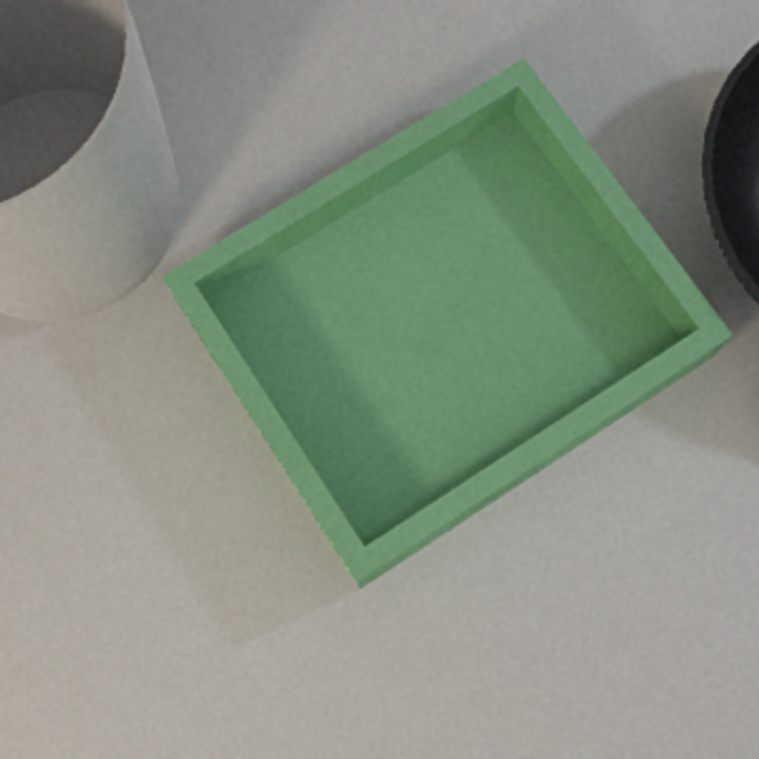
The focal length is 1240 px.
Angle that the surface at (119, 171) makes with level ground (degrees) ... 87
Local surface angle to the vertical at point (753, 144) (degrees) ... 51
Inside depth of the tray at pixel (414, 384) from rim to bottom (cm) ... 2
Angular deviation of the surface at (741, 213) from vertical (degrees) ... 49
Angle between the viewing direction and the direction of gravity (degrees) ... 14
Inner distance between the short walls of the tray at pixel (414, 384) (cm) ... 12
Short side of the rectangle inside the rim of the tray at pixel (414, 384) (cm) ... 10
